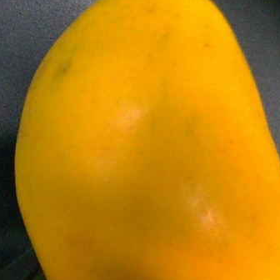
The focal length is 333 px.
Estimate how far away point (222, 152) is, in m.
0.06
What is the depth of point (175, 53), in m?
0.06
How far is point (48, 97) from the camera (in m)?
0.06
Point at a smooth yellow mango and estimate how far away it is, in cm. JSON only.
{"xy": [163, 174], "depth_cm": 6.0}
